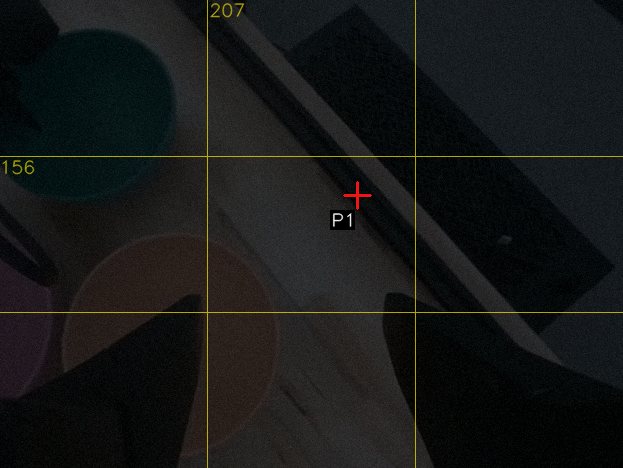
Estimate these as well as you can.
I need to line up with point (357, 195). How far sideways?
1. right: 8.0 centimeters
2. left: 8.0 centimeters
1.
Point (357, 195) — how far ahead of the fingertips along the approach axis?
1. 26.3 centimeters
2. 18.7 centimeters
1.
